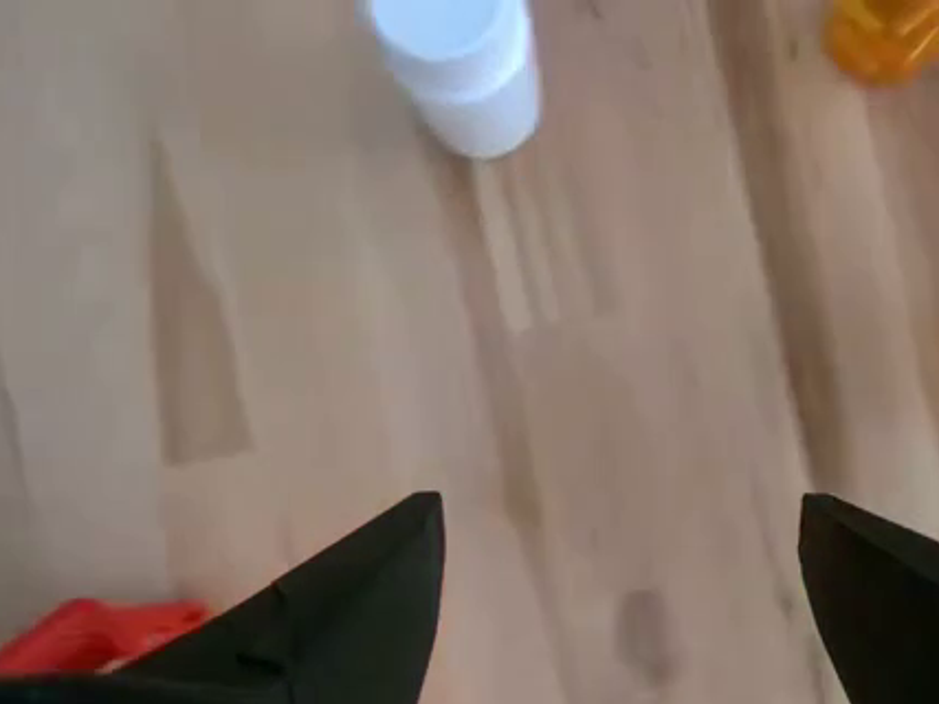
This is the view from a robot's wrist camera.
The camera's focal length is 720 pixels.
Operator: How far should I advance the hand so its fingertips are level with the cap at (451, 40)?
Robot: 9.4 cm.
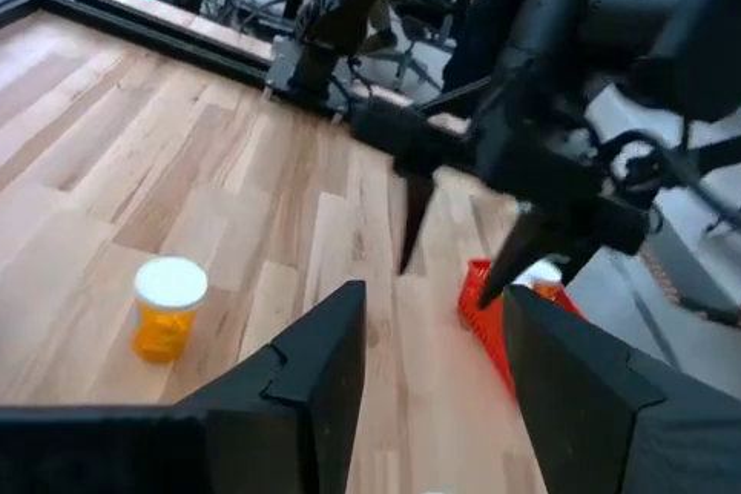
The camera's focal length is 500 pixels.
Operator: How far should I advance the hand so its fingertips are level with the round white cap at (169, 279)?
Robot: 20.1 cm.
